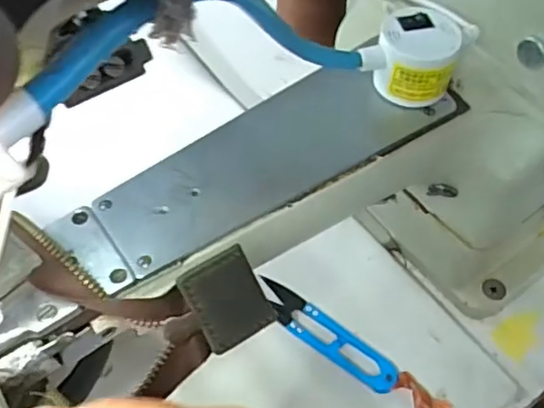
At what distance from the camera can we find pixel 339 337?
1.177 ft

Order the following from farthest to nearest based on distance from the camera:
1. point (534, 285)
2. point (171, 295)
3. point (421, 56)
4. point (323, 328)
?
1. point (534, 285)
2. point (323, 328)
3. point (421, 56)
4. point (171, 295)

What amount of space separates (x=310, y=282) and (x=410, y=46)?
172 millimetres

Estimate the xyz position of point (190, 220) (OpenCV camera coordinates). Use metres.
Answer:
(-0.034, 0.007, 0.251)

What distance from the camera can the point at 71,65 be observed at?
0.14 m

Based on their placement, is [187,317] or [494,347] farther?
[494,347]

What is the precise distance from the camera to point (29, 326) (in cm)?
22.3

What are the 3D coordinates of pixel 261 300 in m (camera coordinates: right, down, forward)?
(-0.004, 0.037, 0.232)

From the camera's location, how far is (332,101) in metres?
0.29

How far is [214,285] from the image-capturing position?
0.737 feet

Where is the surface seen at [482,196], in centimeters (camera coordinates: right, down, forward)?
(11.2, -0.4, 31.8)

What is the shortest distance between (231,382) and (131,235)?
13.3 cm

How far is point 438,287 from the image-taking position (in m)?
0.40

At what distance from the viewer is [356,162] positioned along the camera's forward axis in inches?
10.58

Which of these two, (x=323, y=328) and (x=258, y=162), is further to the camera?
(x=323, y=328)

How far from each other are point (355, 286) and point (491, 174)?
0.385ft

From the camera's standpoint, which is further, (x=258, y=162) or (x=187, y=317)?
(x=258, y=162)

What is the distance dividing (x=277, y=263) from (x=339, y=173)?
135 mm

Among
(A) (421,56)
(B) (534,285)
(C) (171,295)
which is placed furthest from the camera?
(B) (534,285)

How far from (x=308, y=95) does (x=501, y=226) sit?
0.457ft

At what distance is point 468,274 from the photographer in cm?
37.7

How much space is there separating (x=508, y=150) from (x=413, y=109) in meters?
0.05

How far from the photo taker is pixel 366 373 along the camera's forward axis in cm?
34.8
